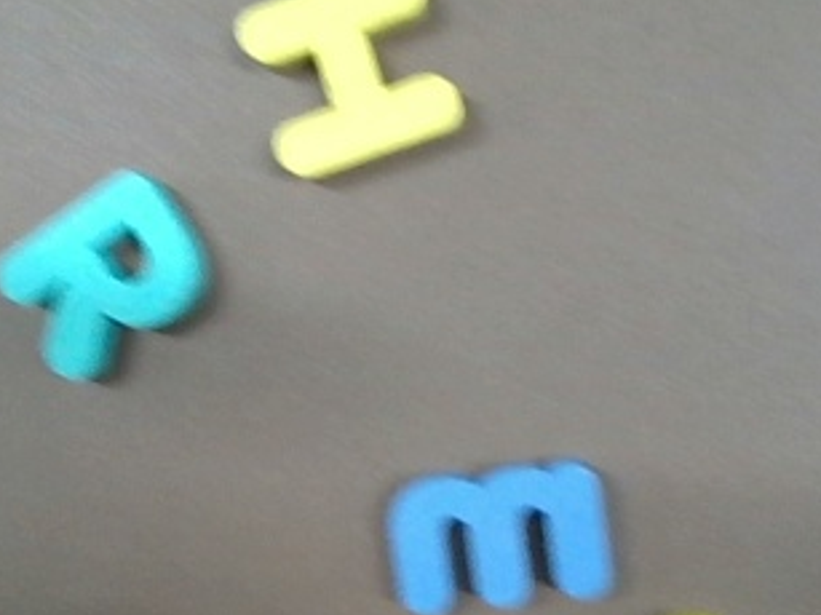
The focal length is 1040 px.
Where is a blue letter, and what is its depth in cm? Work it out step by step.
Pixel: (496, 506)
Edges: (392, 550), (608, 526)
Apparent size = √((608 - 392)² + (550 - 526)²) = 217 px
True size ≈ 3.7 cm
Distance from the camera = focal length × true size / apparent size = 1040 × 3.7 / 217 = 17.7 cm
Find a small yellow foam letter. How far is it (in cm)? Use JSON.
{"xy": [322, 25], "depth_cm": 17.3}
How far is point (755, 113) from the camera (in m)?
0.177
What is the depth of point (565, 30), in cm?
17.9
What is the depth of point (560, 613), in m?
0.187
